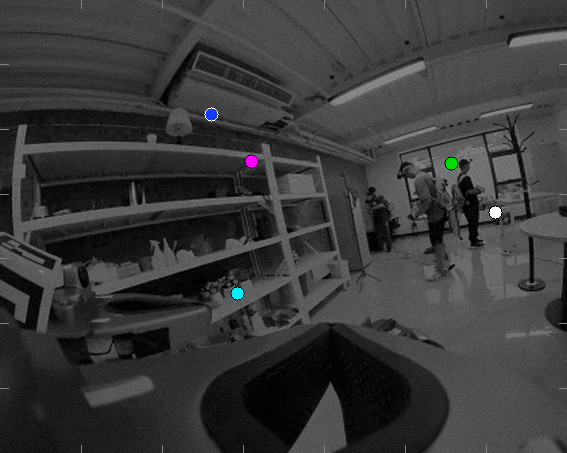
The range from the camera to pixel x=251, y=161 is 2.08 metres.
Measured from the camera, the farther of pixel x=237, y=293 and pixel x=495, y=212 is pixel x=495, y=212.
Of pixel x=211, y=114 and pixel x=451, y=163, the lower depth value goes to pixel x=211, y=114.
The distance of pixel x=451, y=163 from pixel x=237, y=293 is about 5.80 metres.
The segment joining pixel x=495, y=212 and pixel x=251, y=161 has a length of 5.89 metres.
